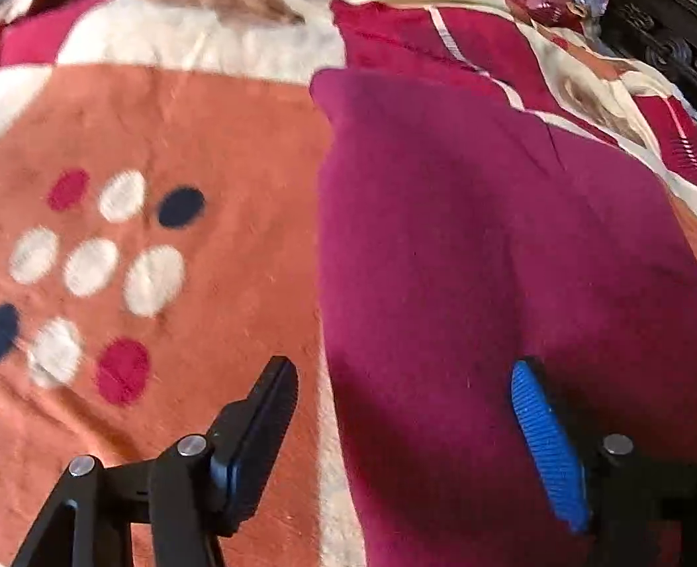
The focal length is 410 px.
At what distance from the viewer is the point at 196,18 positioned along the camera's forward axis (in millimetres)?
267

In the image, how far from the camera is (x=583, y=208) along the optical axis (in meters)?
0.166

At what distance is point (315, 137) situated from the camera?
0.257 m

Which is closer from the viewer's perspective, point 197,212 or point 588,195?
point 588,195

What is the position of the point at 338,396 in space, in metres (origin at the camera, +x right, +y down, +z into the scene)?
(-0.004, 0.038, 0.136)

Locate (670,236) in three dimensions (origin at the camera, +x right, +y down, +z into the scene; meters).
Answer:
(0.163, -0.022, 0.159)

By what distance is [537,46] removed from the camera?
42.7 centimetres

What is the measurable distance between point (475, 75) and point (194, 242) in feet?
0.826

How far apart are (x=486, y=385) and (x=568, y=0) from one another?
3.335 ft

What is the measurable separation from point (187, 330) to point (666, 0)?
1394 mm

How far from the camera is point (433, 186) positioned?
0.159 m

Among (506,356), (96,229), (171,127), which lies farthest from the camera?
(171,127)

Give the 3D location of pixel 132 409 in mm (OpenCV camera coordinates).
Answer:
(-95, 55, 153)

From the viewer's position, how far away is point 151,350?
6.70 inches

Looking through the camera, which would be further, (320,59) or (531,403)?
(320,59)

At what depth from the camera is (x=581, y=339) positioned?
133 millimetres

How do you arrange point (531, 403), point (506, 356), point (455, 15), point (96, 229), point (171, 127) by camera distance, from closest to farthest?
1. point (531, 403)
2. point (506, 356)
3. point (96, 229)
4. point (171, 127)
5. point (455, 15)

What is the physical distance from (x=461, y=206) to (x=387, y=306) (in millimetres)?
54

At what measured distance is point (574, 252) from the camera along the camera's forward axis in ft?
0.495

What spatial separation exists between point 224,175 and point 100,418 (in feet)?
0.512

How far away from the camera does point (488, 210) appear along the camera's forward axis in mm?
159

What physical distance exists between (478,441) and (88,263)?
0.665 ft

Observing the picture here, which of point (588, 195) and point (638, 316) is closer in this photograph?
point (638, 316)
